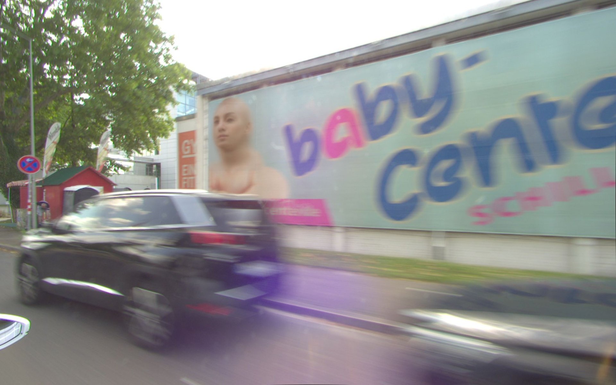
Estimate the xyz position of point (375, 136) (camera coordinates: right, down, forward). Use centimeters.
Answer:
(248, -219, 1166)

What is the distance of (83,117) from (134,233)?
18.1 m

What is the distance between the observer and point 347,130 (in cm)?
1226

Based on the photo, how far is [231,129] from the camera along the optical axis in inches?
609

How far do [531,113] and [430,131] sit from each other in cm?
280

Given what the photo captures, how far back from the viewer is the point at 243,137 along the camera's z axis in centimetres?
1508

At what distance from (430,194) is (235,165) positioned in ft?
29.7

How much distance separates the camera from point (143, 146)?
2645 centimetres

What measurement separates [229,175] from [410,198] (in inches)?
345

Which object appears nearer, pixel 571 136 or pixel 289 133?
pixel 571 136

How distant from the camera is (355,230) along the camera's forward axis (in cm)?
1215

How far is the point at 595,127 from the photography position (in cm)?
851

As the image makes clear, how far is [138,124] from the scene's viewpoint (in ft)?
71.0

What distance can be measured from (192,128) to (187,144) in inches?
40.3

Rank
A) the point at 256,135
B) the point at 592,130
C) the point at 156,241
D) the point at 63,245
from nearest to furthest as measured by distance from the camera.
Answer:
1. the point at 156,241
2. the point at 63,245
3. the point at 592,130
4. the point at 256,135

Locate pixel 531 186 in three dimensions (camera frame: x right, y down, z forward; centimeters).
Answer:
(651, -34, 919)

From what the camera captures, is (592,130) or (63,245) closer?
(63,245)

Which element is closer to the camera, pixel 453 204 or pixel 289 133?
pixel 453 204

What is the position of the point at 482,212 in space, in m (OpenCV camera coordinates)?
(5.46, 0.43, 9.87)

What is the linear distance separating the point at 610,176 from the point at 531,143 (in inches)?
77.7

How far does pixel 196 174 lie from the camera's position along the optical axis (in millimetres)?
19673

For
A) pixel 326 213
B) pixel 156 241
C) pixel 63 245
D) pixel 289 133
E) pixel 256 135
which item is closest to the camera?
pixel 156 241

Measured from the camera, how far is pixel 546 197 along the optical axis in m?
9.05
